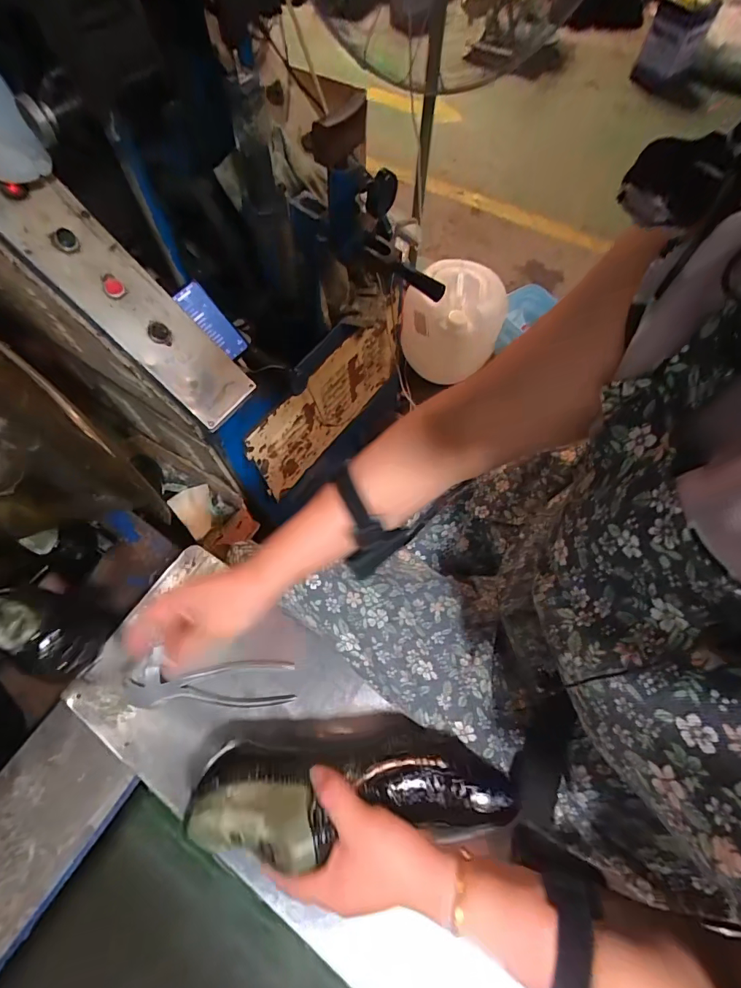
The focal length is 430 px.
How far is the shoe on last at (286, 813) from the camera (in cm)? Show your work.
Edge pixels: (187, 805), (510, 782)
True size ≈ 30.5 cm
Size in pixels = √((510 − 187)² + (805 − 782)²) = 324 px
Depth = focal length × true size / size in pixels = 430 × 30.5 / 324 = 40.5 cm
